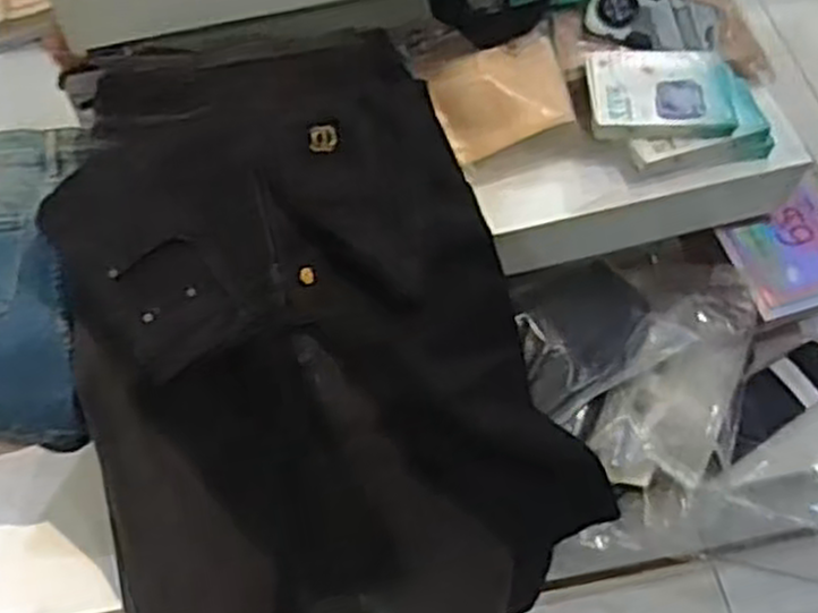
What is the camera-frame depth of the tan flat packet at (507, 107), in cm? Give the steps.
Edges: (437, 116), (560, 66)
Actual size across the line of sight ≈ 16.6 cm
Size in pixels = √((560 − 437)² + (116 − 66)²) = 133 px
Focal length ≈ 890 px
Distance from the camera = focal length × actual size ÷ size in pixels = 890 × 16.6 ÷ 133 = 111.1 cm
